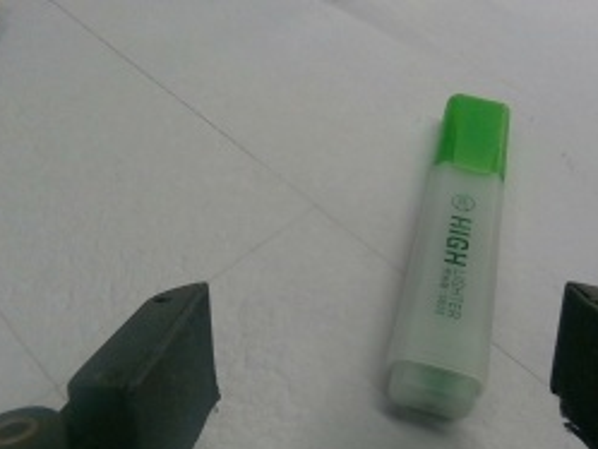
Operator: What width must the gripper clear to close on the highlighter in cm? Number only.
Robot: 2.4
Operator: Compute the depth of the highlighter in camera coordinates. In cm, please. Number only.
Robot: 14.3
